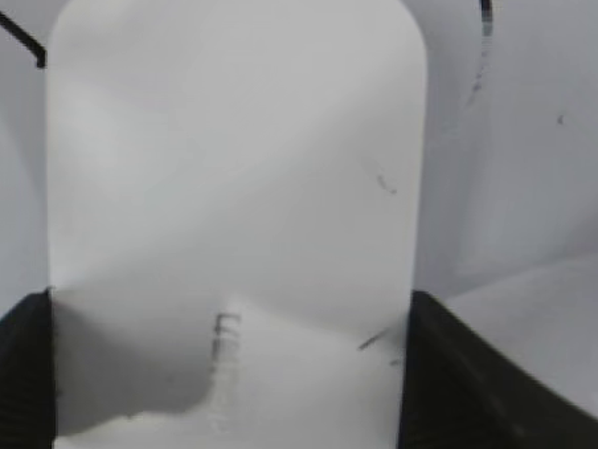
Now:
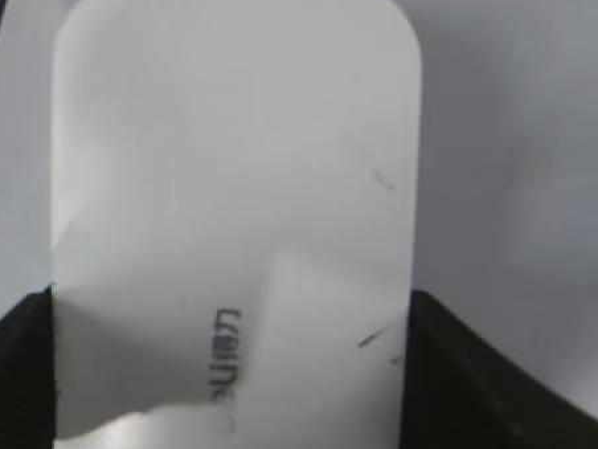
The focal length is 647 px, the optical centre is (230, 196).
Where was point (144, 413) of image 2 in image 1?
moved
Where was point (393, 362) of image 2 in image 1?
moved
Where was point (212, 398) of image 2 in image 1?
moved
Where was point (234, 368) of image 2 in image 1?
moved
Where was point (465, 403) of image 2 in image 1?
on the gripper
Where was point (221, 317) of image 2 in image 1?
moved
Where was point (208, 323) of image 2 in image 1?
moved
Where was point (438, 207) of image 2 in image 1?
hidden
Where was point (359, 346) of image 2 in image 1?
moved
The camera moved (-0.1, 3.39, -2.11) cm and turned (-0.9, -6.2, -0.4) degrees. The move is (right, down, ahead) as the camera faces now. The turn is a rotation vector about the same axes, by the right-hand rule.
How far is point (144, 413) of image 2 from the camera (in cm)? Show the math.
Match in image 1: it moved, so can't triangulate
Depth ~ 11.1 cm
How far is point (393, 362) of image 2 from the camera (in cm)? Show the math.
Match in image 1: it moved, so can't triangulate
Depth ~ 10.8 cm
